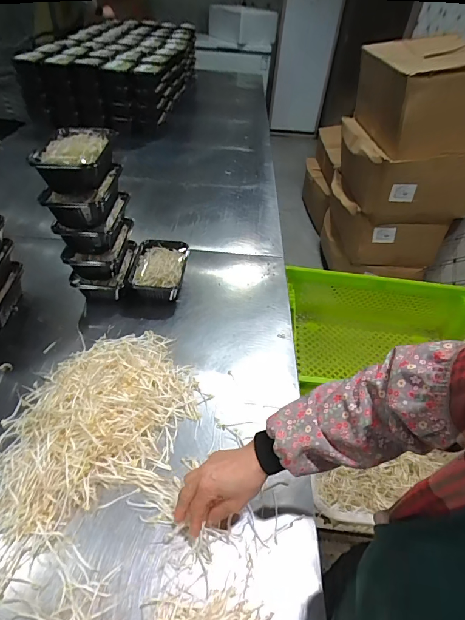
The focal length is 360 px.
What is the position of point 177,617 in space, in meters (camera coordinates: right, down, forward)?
(-0.067, 0.378, 0.438)

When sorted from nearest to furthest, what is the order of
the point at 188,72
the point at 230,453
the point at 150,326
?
1. the point at 230,453
2. the point at 150,326
3. the point at 188,72

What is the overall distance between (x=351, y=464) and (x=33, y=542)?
438mm

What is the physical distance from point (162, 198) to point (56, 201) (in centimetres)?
52.1

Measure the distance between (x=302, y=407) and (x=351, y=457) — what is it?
0.083 metres

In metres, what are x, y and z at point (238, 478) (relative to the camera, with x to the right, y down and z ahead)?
(0.008, 0.216, 0.457)

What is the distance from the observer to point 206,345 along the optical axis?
2.500 feet

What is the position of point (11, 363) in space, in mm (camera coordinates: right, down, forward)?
(-427, 104, 690)

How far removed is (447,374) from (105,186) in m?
0.635

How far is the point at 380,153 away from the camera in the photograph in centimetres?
154.2

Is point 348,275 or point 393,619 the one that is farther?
point 348,275

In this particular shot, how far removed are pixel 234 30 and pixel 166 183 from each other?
5.911 feet

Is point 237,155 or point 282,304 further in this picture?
point 237,155

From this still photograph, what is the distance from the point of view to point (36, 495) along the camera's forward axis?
0.515 meters

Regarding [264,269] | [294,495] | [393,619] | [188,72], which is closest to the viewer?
[393,619]

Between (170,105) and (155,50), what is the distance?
0.781 feet

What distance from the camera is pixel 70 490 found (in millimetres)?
514

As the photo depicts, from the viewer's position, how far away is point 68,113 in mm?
1536

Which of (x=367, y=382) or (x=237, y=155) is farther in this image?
(x=237, y=155)

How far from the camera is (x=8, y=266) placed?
77.9 cm

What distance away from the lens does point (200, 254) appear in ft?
3.360

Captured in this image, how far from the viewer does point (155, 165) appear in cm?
142.8

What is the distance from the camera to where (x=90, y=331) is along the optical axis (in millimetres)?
778
